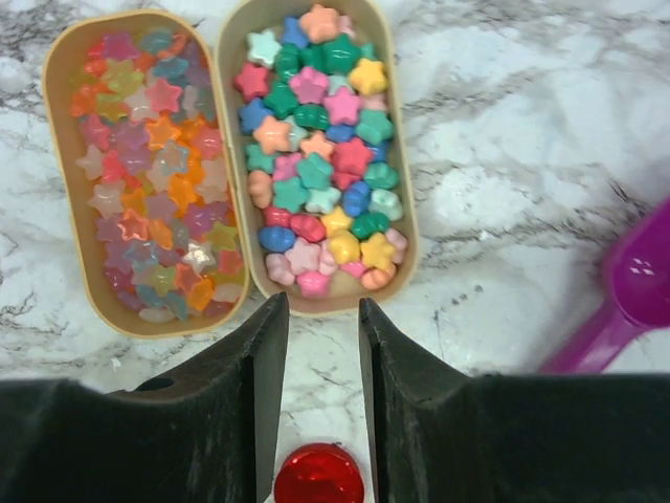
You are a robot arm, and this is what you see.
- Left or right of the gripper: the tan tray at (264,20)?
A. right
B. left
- B
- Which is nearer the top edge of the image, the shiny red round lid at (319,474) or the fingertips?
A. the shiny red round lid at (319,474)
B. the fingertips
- B
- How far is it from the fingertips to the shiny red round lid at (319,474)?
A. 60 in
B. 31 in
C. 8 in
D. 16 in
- C
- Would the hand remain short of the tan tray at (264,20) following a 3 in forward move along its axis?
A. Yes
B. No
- A
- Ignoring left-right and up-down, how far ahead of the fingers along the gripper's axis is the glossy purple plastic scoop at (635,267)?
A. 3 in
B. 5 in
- A
